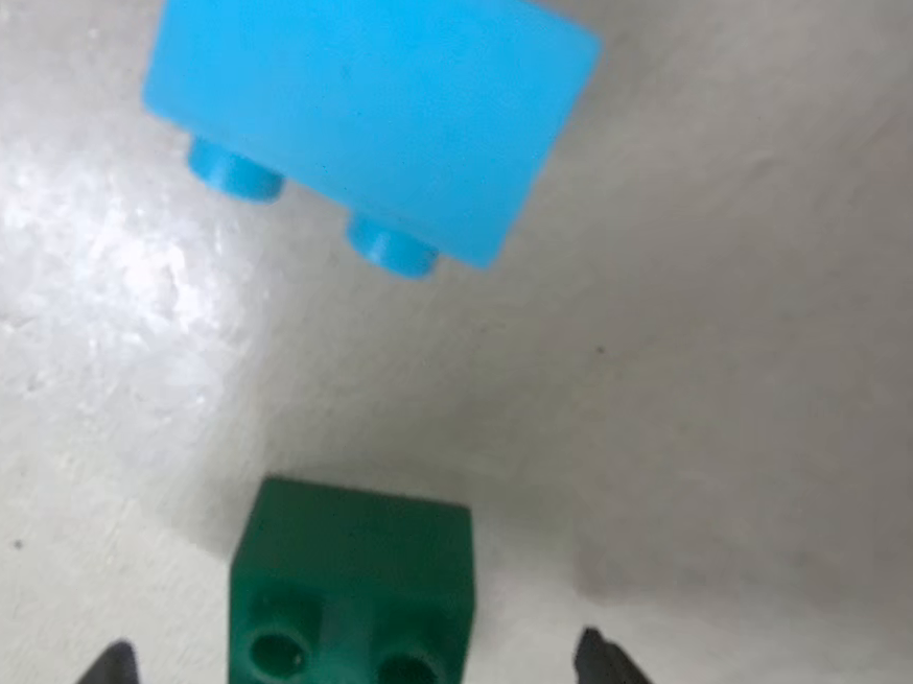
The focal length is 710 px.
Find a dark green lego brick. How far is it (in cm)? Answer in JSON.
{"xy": [354, 567], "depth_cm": 9.3}
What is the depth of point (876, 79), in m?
0.080
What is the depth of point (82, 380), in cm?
10.5
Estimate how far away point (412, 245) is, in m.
0.063
